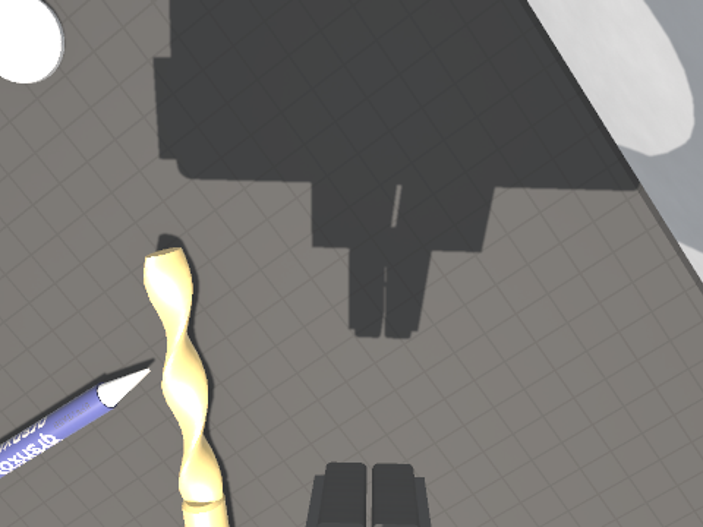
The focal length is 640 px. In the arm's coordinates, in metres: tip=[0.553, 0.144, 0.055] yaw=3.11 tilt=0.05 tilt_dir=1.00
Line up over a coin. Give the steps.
Coin: at (19, 40)
Going straight down, the gripper lands at: (377, 371)
Gap right in the image: about -0.084 m
Gap up in the image: about 0.079 m
Image right, in the arm's axes = (cos(yaw), sin(yaw)) = (cos(3.11), sin(3.11)) = (-1.000, 0.032)
Image up, in the arm's axes = (-sin(yaw), cos(yaw)) = (-0.032, -1.000)
Move = gap right * image right + gap up * image up = -0.084 * (-1.000, 0.032) + 0.079 * (-0.032, -1.000) = (0.081, -0.082) m
Goal = tip + move = (0.553, 0.144) + (0.081, -0.082) = (0.634, 0.062) m
Length of the move = sqrt(0.081^2 + (-0.082)^2) = 0.115 m
Lined up before moving (within 0.02 m)? 0.115 >= 0.02, so no
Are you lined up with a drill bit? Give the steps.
Drill bit: at (186, 388)
Going straight down, the gripper lands at: (377, 371)
Gap right in the image: about -0.047 m
Gap up in the image: about -0.002 m
Image right, in the arm's axes = (cos(yaw), sin(yaw)) = (cos(3.11), sin(3.11)) = (-1.000, 0.032)
Image up, in the arm's axes = (-sin(yaw), cos(yaw)) = (-0.032, -1.000)
Move = gap right * image right + gap up * image up = -0.047 * (-1.000, 0.032) + (-0.002) * (-0.032, -1.000) = (0.047, 0.000) m
Goal = tip + move = (0.553, 0.144) + (0.047, 0.000) = (0.600, 0.144) m
Length of the move = sqrt(0.047^2 + 0.000^2) = 0.047 m
Lined up (within 0.02 m)? 0.047 >= 0.02, so no
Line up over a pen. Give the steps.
Pen: at (15, 451)
Going straight down, the gripper lands at: (377, 371)
Gap right in the image: about -0.093 m
Gap up in the image: about -0.022 m
Image right, in the arm's axes = (cos(yaw), sin(yaw)) = (cos(3.11), sin(3.11)) = (-1.000, 0.032)
Image up, in the arm's axes = (-sin(yaw), cos(yaw)) = (-0.032, -1.000)
Move = gap right * image right + gap up * image up = -0.093 * (-1.000, 0.032) + (-0.022) * (-0.032, -1.000) = (0.094, 0.019) m
Goal = tip + move = (0.553, 0.144) + (0.094, 0.019) = (0.647, 0.163) m
Length of the move = sqrt(0.094^2 + 0.019^2) = 0.096 m
Lined up before moving (within 0.02 m)? 0.096 >= 0.02, so no
